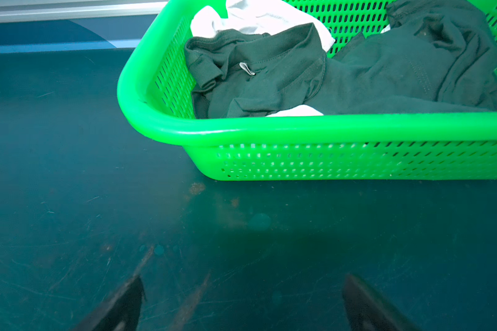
<question>what's the in-plane offset to the white cloth t-shirt at (x=262, y=11) from the tool tip's line
I need it in cm. Round it. Reply in plain English.</question>
<answer>In the wrist camera view, aligning the jaws with the white cloth t-shirt at (x=262, y=11) takes a move of 3 centimeters to the right and 14 centimeters up.</answer>
<question>Distance, please: fingertips to the crumpled dark green cloth t-shirt at (x=375, y=79). I need it in cm. Round it. Reply in plain English.</question>
<answer>The distance separating the crumpled dark green cloth t-shirt at (x=375, y=79) from the fingertips is 23 centimeters.</answer>
<question>Tell me the along-axis distance from the gripper's tips to the white cloth t-shirt at (x=262, y=11). I need it in cm. Round it. Reply in plain English.</question>
<answer>Moving straight along its axis, the tool tip reaches the level of the white cloth t-shirt at (x=262, y=11) after 26 centimeters.</answer>
